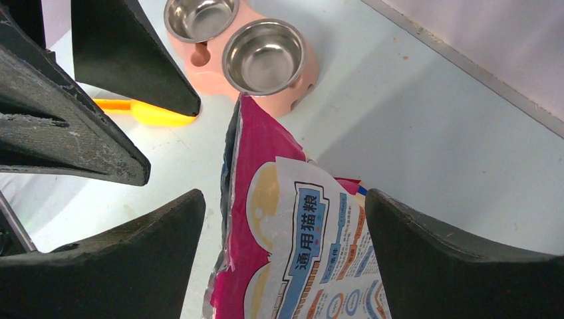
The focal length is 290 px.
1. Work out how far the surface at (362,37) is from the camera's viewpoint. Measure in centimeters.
48
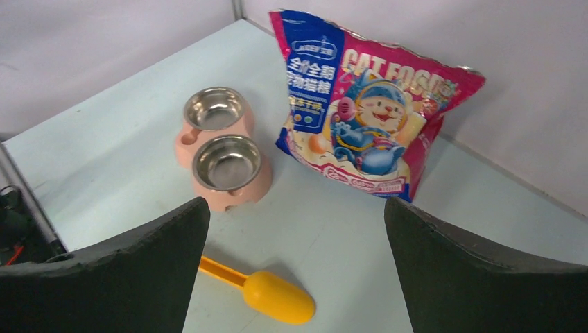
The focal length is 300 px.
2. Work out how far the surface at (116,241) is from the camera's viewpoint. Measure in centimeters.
9
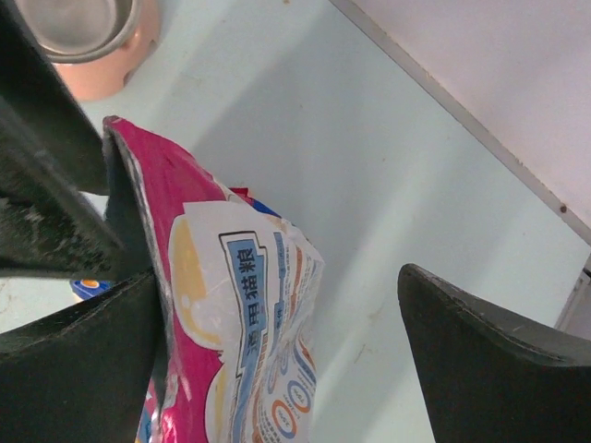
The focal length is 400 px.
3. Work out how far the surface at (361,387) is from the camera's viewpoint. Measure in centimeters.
47
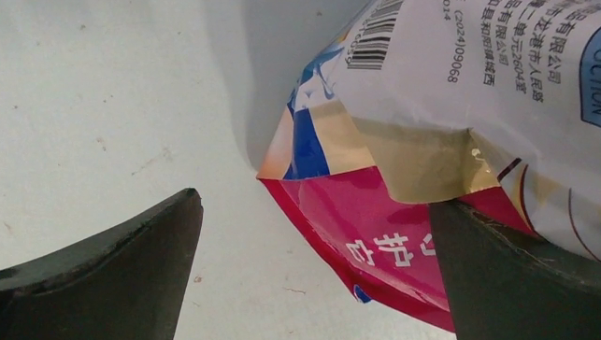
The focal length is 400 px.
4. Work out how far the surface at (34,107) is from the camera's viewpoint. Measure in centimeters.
20
